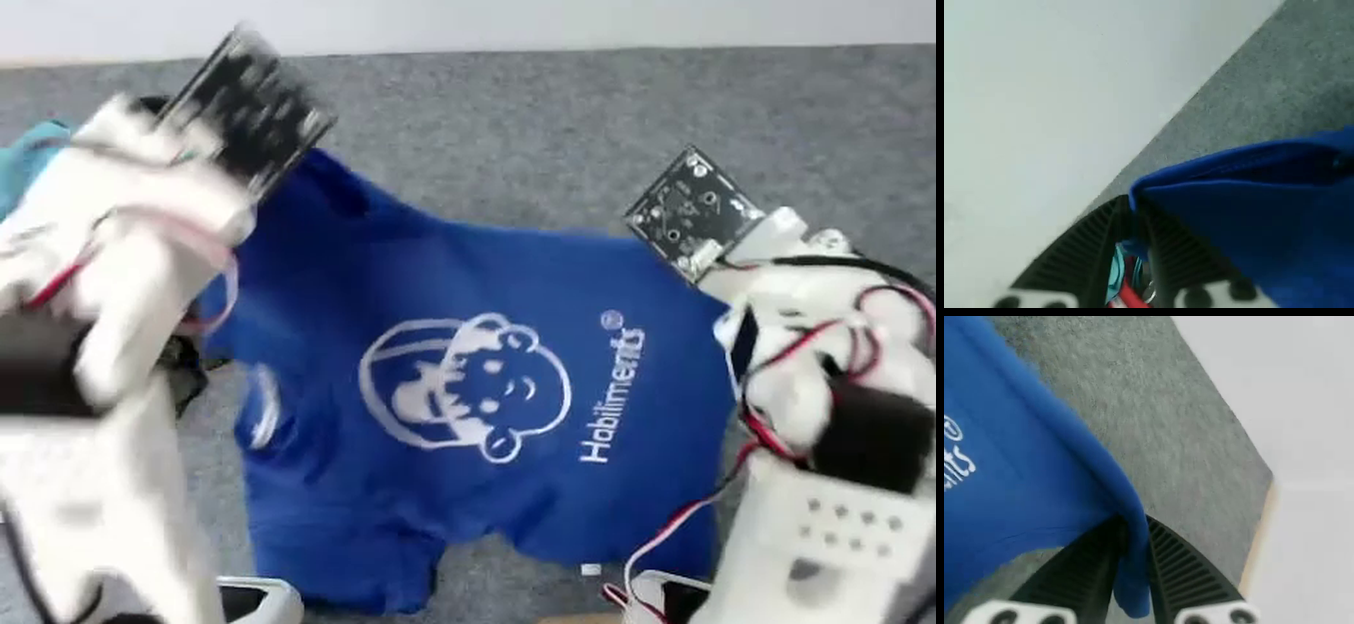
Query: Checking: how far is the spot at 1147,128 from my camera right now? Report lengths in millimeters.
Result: 517
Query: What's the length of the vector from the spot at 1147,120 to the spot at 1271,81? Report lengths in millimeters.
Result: 208
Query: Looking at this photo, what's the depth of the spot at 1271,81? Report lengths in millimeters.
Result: 373
